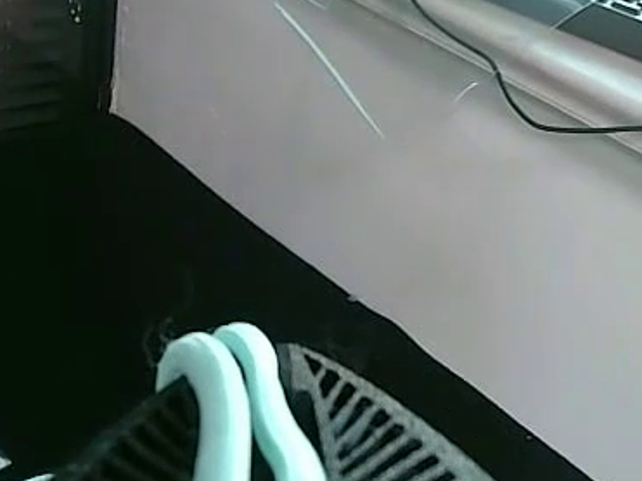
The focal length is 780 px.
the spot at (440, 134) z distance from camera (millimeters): 522
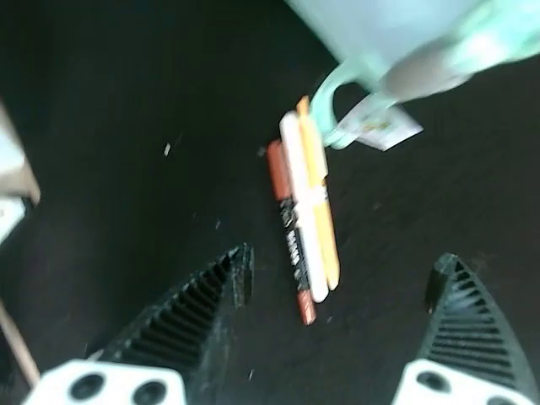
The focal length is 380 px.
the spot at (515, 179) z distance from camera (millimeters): 341
